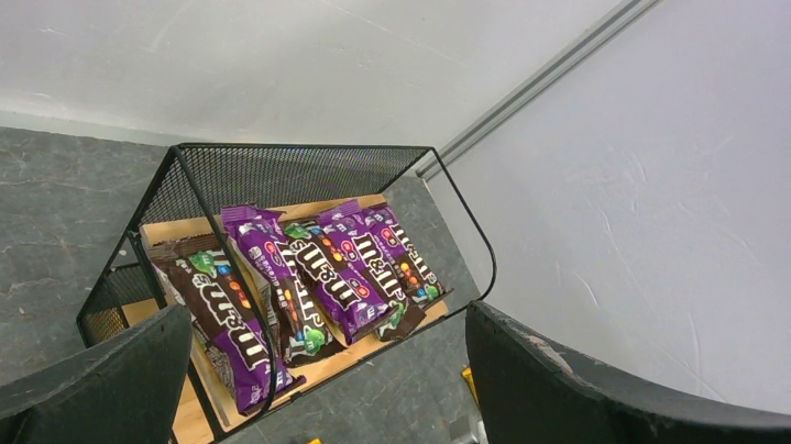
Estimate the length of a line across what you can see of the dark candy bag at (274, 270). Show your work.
Physical size ≈ 12.7 cm
Edge pixels: (245, 205), (316, 360)
Size in pixels = sqrt((316 - 245)^2 + (360 - 205)^2) = 170 px
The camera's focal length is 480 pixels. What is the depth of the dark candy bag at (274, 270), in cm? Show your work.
Distance from the camera = focal length * physical size / size in pixels = 480 * 12.7 / 170 = 35.9 cm
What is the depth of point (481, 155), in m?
0.931
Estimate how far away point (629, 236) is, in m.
0.749
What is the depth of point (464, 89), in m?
0.797
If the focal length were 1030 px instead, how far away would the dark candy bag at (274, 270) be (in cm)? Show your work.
Distance from the camera = focal length * physical size / size in pixels = 1030 * 12.7 / 170 = 76.9 cm
